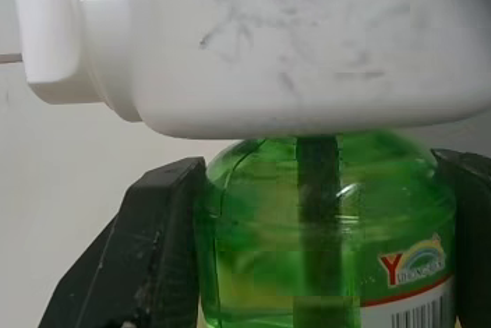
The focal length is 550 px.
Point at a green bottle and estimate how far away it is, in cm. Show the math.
Pixel: (324, 233)
Edge pixels: (200, 275), (454, 258)
Size in pixels = √((454 − 200)² + (275 − 258)²) = 255 px
Physical size ≈ 3.8 cm
Depth = focal length × physical size ÷ size in pixels = 550 × 3.8 ÷ 255 = 8.2 cm
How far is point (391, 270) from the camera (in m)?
0.075
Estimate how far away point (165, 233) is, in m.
0.073
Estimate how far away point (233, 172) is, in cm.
8.5
